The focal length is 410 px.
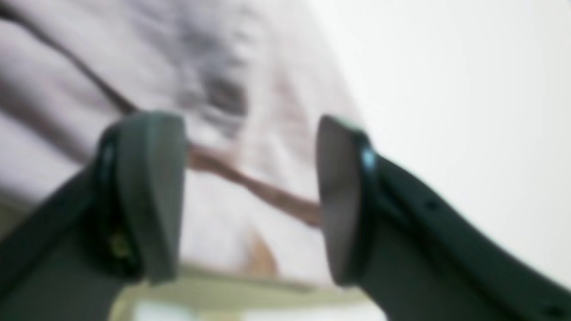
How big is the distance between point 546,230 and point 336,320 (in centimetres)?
18.4

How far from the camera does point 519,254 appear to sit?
0.837ft

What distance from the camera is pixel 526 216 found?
26.8 cm

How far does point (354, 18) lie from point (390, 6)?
0.032m

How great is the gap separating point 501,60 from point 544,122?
0.186 feet

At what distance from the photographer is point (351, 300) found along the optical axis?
0.178m

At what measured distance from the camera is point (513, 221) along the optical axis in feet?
0.850

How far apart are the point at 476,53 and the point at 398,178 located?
9.03 inches

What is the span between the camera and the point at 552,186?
0.294 metres

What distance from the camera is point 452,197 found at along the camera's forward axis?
23.2 cm

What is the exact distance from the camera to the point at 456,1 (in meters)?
0.277

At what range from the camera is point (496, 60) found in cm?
28.9

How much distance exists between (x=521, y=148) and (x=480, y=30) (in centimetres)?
8.3

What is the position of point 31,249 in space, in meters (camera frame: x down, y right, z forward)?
(0.015, -0.042, 0.063)

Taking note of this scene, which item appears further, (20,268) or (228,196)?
(228,196)

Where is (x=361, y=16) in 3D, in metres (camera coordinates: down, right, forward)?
(-0.077, 0.040, 0.223)

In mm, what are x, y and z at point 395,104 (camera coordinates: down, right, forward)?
(-30, 57, 222)

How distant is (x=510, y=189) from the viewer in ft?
0.870

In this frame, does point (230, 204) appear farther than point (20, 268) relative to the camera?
Yes

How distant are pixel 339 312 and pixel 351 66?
118 mm
